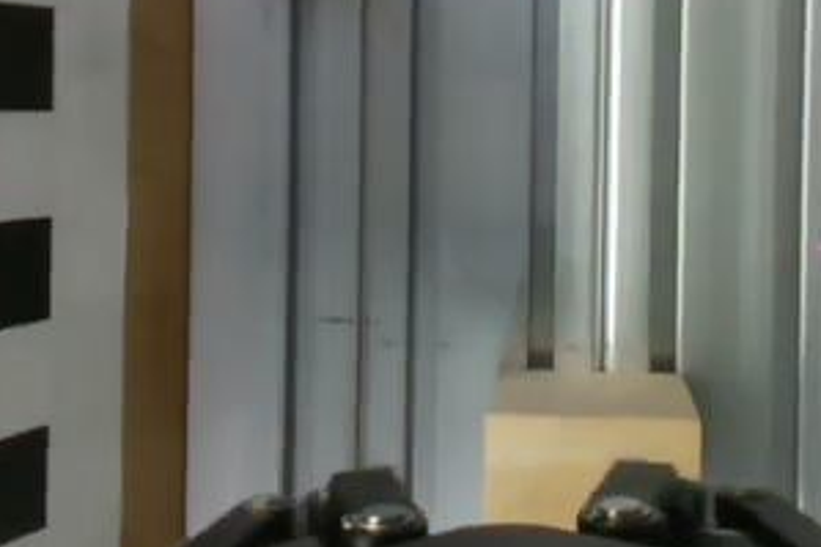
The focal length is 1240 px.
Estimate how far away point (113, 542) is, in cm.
37.9
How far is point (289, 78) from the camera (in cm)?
40.4
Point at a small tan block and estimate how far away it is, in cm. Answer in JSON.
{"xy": [575, 424], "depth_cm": 34.4}
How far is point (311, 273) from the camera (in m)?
0.406
